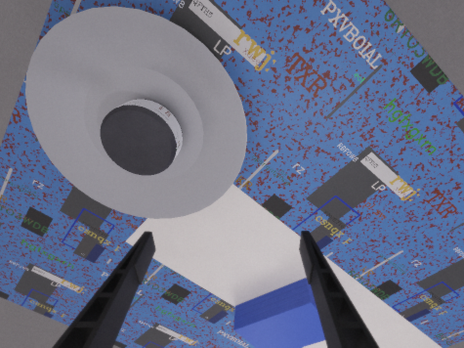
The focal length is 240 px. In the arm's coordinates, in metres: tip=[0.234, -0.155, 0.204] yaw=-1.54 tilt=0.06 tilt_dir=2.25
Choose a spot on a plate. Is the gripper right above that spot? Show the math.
Plate: pixel (120, 71)
Where the gripper would land: (242, 132)
Gap right in the picture ≈ -0.134 m
Gap up in the picture ≈ 0.064 m
Picture right, in the arm's axes = (cos(yaw), sin(yaw)) = (cos(-1.54), sin(-1.54)) = (0.031, -1.000)
Picture up, in the arm's axes = (-sin(yaw), cos(yaw)) = (1.000, 0.031)
Move = gap right · picture right + gap up · picture up = -0.134 · (0.031, -1.000) + 0.064 · (1.000, 0.031) = (0.060, 0.136) m
Goal = tip + move = (0.234, -0.155) + (0.060, 0.136) = (0.294, -0.019) m
Length of the move = √(0.060² + 0.136²) = 0.149 m
Lined up (within 0.02 m)? 0.149 ≥ 0.02, so no
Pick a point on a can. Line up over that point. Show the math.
Can: pixel (142, 137)
Where the gripper would land: (242, 132)
Gap right in the picture ≈ -0.108 m
Gap up in the picture ≈ 0.001 m
Picture right, in the arm's axes = (cos(yaw), sin(yaw)) = (cos(-1.54), sin(-1.54)) = (0.031, -1.000)
Picture up, in the arm's axes = (-sin(yaw), cos(yaw)) = (1.000, 0.031)
Move = gap right · picture right + gap up · picture up = -0.108 · (0.031, -1.000) + 0.001 · (1.000, 0.031) = (-0.002, 0.108) m
Goal = tip + move = (0.234, -0.155) + (-0.002, 0.108) = (0.232, -0.047) m
Length of the move = √((-0.002)² + 0.108²) = 0.108 m
Already lined up (within 0.02 m)? 0.108 ≥ 0.02, so no
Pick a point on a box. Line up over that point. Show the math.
Box: pixel (280, 318)
Where the gripper would land: (242, 132)
Gap right in the picture ≈ 0.059 m
Gap up in the picture ≈ -0.313 m
Picture right, in the arm's axes = (cos(yaw), sin(yaw)) = (cos(-1.54), sin(-1.54)) = (0.031, -1.000)
Picture up, in the arm's axes = (-sin(yaw), cos(yaw)) = (1.000, 0.031)
Move = gap right · picture right + gap up · picture up = 0.059 · (0.031, -1.000) + (-0.313) · (1.000, 0.031) = (-0.311, -0.069) m
Goal = tip + move = (0.234, -0.155) + (-0.311, -0.069) = (-0.077, -0.224) m
Length of the move = √((-0.311)² + (-0.069)²) = 0.319 m
Already lined up (within 0.02 m)? 0.319 ≥ 0.02, so no
